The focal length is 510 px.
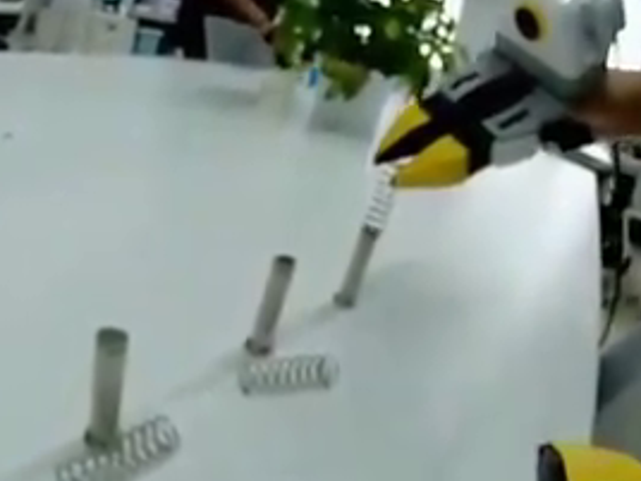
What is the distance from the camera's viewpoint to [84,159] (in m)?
0.464

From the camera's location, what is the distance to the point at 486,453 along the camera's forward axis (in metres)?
0.246

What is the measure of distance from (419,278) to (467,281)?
0.182ft

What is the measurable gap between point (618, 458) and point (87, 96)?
2.602 feet

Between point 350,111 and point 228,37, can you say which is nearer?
point 350,111

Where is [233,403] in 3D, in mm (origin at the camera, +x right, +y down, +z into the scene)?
(-41, 79, 234)

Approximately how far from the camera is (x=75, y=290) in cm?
27.2

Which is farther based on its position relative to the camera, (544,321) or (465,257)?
(465,257)

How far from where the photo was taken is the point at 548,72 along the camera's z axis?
0.292m

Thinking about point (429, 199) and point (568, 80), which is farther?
point (429, 199)

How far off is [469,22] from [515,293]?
4.617 meters

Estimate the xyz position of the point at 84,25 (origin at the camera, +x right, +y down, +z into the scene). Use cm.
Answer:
(-127.7, -118.6, 239.1)

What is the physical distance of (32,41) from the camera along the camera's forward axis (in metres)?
2.224

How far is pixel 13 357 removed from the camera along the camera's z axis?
20.7 cm

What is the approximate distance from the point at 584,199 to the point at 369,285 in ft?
2.938

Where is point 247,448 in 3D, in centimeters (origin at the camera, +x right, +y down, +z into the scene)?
(-3.0, 9.3, 21.0)

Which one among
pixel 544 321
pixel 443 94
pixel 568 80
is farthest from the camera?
pixel 544 321

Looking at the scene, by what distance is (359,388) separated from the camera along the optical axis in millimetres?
272

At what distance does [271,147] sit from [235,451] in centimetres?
54.2

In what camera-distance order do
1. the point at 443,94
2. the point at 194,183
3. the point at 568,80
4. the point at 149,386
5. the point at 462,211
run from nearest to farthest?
the point at 149,386, the point at 568,80, the point at 443,94, the point at 194,183, the point at 462,211

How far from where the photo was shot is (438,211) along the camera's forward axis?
0.629m

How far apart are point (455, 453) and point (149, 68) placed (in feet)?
3.619

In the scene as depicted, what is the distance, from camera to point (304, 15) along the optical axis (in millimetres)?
880
